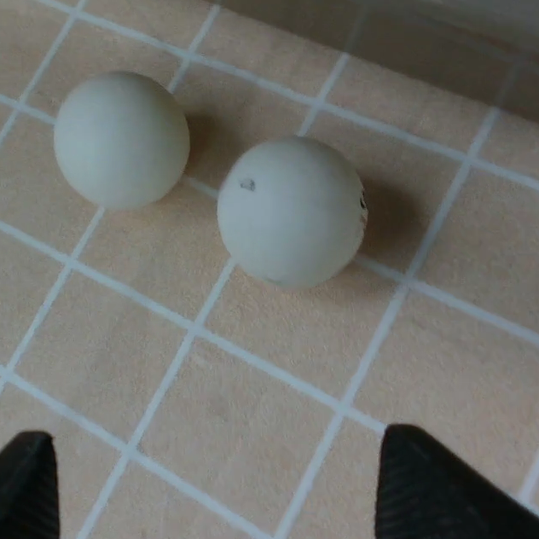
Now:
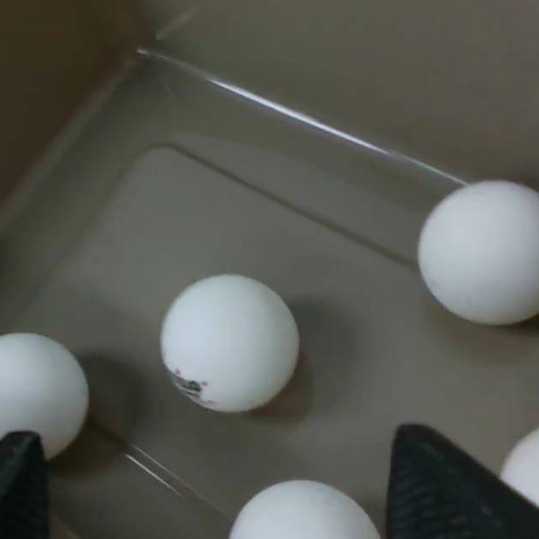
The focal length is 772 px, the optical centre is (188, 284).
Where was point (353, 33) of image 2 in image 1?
out of view
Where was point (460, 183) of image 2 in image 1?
out of view
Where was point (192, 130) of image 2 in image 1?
out of view
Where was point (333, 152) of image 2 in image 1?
out of view
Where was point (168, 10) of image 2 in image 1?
out of view
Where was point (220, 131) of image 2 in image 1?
out of view
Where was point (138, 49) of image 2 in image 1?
out of view
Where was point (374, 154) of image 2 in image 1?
out of view
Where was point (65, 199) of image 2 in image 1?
out of view
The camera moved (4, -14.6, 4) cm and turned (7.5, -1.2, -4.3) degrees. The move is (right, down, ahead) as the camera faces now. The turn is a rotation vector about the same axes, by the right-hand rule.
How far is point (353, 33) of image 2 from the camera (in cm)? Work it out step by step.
In image 1: out of view, so can't triangulate
Depth ≈ 23.9 cm
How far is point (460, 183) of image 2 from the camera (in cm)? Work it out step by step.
In image 1: out of view, so can't triangulate
Depth ≈ 25.5 cm
